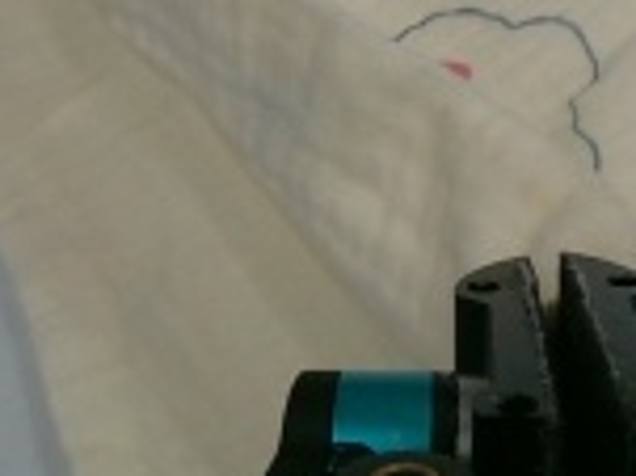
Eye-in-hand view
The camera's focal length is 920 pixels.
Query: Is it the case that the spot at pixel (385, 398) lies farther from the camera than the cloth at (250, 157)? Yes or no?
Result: no
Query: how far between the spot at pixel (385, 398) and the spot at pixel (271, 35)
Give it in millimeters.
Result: ~117 mm
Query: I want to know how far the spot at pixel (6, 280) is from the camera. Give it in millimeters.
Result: ~207 mm
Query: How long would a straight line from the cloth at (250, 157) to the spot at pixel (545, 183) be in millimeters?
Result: ~71 mm
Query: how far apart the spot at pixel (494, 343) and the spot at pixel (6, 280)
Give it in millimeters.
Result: ~143 mm
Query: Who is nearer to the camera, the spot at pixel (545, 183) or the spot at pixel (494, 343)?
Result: the spot at pixel (494, 343)
